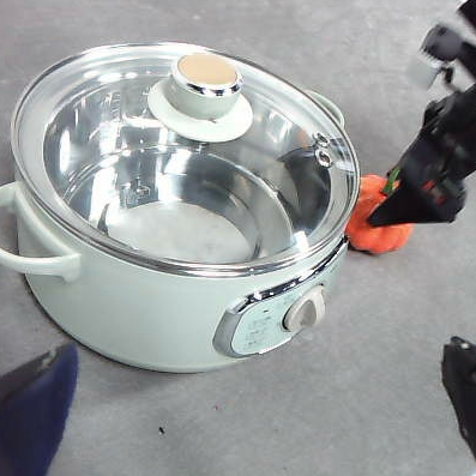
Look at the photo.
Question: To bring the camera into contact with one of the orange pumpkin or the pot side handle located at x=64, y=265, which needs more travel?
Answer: the orange pumpkin

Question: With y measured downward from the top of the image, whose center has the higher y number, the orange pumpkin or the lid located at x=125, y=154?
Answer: the orange pumpkin

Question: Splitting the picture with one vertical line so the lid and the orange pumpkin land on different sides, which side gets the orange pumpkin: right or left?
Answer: right

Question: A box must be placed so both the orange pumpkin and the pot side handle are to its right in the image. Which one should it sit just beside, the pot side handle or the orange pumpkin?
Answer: the pot side handle

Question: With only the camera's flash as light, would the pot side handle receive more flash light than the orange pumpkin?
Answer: yes

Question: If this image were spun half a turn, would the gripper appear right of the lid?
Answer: no

